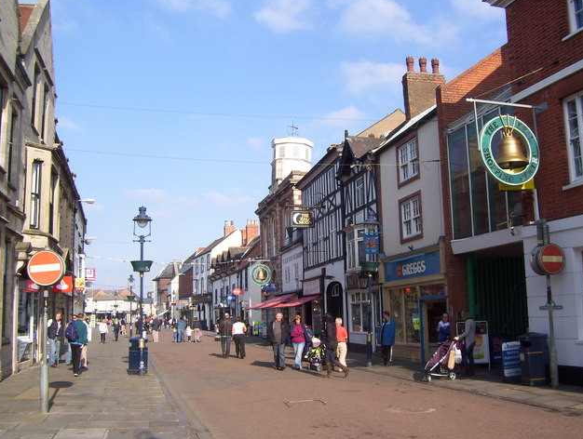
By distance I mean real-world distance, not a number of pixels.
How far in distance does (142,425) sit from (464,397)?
6.57m

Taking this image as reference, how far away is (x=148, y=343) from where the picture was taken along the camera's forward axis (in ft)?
132

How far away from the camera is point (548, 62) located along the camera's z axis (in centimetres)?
1385

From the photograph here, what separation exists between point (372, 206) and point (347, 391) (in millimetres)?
13011

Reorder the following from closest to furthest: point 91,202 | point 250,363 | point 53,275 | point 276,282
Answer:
point 53,275, point 250,363, point 91,202, point 276,282

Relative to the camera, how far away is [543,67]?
45.9ft

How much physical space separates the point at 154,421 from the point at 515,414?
238 inches

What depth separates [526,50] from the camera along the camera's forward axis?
14573mm

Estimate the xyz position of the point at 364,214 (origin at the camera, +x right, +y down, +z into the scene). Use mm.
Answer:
(3264, -229, 27145)

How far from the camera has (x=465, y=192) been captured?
18679 millimetres

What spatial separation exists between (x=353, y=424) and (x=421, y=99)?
64.2 feet

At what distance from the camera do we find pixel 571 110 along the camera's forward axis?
43.9 feet

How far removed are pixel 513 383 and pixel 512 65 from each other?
770 cm

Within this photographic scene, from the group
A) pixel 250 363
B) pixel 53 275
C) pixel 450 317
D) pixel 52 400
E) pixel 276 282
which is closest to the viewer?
pixel 53 275

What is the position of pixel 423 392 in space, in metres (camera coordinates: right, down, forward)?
(2.91, 3.83, 13.43)

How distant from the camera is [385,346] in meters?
19.6

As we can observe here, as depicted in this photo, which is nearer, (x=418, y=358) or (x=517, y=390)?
(x=517, y=390)

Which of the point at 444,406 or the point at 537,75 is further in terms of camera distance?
the point at 537,75

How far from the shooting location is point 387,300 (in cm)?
2442

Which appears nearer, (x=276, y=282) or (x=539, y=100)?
(x=539, y=100)

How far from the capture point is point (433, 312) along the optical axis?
21575mm

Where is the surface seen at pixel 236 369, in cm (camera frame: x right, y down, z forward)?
(-186, 506, 2046)

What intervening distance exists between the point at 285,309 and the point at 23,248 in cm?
2583
